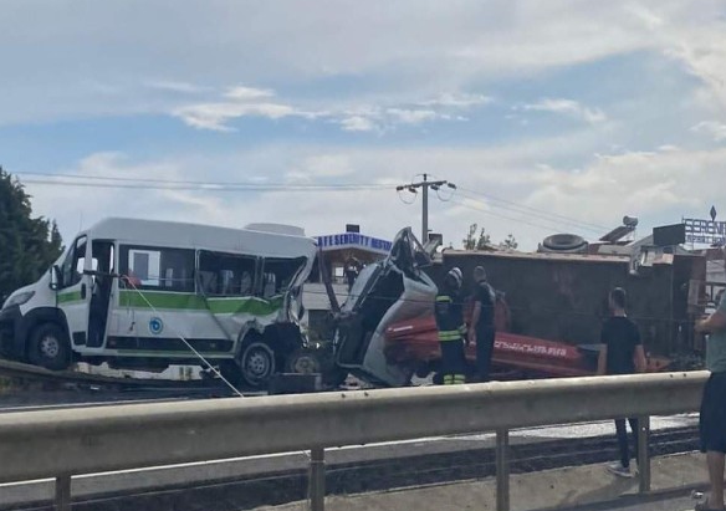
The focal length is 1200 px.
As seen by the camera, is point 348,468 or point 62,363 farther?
point 62,363

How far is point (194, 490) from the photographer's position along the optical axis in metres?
7.00

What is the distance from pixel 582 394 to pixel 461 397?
3.80 feet

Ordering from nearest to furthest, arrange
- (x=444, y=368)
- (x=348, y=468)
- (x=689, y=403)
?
(x=348, y=468), (x=689, y=403), (x=444, y=368)

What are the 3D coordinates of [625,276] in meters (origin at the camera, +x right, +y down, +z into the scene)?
(4.54, 0.37, 20.70)

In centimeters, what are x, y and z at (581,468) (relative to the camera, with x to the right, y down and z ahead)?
(156, 152, 858)

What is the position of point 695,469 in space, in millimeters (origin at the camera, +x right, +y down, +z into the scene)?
(2525, 1624, 9108)

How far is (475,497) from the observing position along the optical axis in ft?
25.0

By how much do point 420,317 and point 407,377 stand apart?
3.40ft

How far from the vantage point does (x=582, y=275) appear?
2068cm

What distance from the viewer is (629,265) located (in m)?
20.7

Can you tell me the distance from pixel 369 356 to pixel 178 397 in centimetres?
334

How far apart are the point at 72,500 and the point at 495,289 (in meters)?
15.0

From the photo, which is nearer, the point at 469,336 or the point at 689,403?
the point at 689,403

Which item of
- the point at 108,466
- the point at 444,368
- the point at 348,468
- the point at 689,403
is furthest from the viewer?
the point at 444,368

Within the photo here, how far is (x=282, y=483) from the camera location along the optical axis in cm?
726

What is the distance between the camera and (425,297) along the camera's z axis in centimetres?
1995

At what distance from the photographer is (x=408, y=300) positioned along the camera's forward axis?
784 inches

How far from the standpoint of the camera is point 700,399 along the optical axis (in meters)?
9.00

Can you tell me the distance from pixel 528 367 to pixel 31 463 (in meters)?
14.7

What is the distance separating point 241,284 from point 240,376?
1687mm

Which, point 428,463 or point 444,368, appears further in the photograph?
point 444,368

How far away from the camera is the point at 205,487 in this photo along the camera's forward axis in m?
7.13
